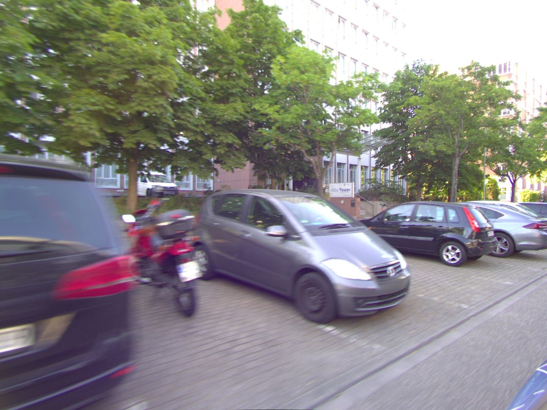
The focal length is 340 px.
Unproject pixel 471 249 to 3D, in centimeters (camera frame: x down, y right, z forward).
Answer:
(98, 448, 767)

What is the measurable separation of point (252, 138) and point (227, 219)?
429 inches

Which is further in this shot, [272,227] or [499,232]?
[499,232]

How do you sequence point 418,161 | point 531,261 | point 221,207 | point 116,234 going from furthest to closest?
point 418,161, point 531,261, point 221,207, point 116,234

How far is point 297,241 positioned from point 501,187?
58.0m

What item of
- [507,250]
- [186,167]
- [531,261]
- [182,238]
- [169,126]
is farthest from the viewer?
[186,167]

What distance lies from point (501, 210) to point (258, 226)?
8014 mm

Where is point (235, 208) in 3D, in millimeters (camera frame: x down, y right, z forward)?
(47, -613, 5458)

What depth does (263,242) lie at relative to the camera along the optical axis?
478 cm

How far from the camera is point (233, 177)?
26.7 m

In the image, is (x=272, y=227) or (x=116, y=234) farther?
(x=272, y=227)

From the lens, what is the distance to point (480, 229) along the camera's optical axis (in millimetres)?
7647

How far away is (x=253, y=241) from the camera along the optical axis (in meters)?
4.95

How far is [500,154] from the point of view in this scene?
1039 inches

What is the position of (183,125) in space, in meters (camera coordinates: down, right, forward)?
(-2.55, -3.01, 11.28)

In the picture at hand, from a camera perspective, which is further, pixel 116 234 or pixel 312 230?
pixel 312 230

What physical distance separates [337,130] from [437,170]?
54.6 ft

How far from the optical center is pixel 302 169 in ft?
59.7

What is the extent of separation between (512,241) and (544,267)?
133cm

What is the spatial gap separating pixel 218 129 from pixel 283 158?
399 cm

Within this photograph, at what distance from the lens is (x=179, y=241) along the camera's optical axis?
397 cm

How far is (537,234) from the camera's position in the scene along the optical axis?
347 inches

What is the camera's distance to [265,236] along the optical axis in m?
4.80
